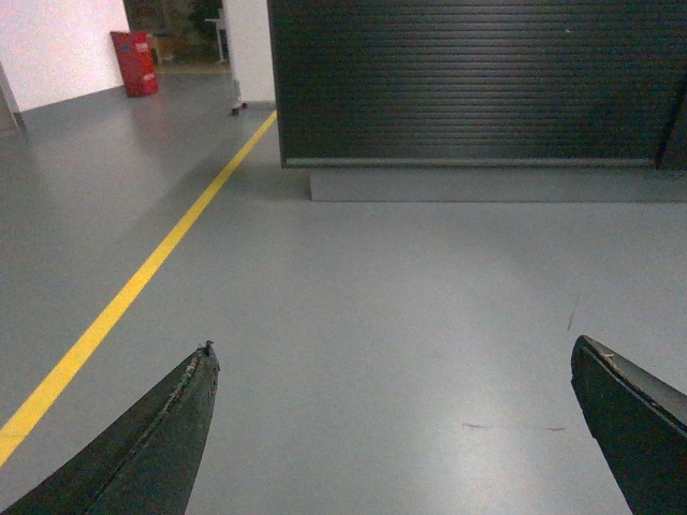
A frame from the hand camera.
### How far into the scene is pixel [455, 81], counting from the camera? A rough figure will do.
1.4 metres

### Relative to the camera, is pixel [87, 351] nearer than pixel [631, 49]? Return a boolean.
true

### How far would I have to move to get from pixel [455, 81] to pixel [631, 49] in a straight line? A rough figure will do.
0.5 metres

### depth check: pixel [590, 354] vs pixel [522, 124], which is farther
pixel [522, 124]

